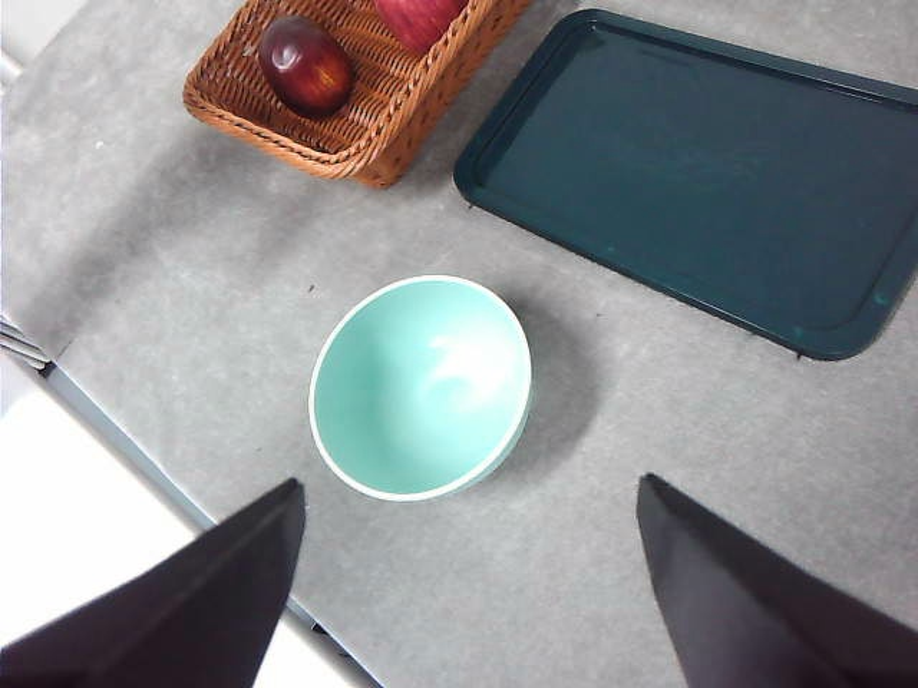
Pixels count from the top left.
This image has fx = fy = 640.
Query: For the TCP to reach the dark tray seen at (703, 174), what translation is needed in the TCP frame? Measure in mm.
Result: Right: 135 mm, up: 27 mm, forward: 282 mm
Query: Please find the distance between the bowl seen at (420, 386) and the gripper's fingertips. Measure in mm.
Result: 263 mm
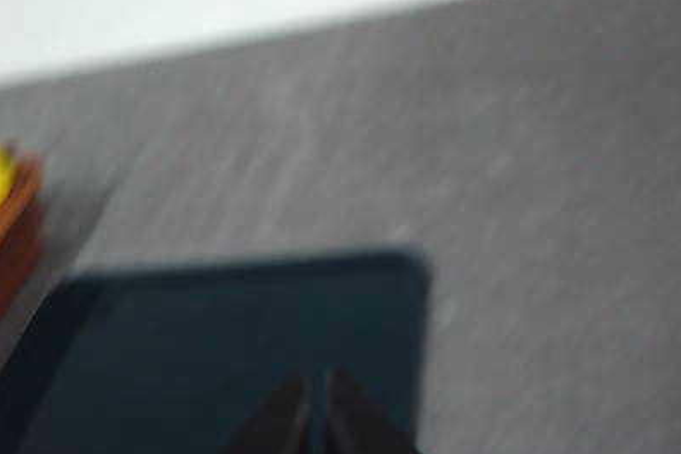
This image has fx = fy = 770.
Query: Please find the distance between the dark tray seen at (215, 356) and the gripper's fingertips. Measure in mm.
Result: 339 mm
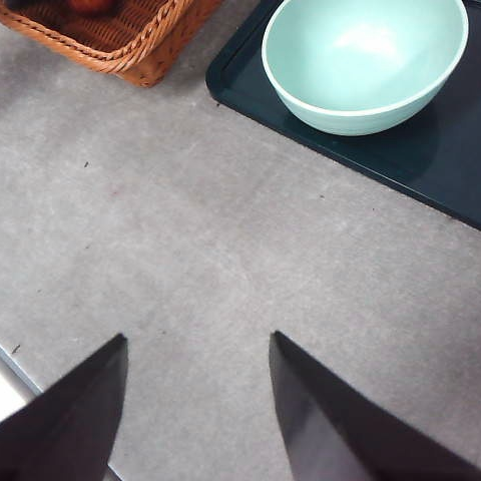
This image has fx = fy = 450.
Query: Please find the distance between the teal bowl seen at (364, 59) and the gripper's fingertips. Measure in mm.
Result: 294 mm
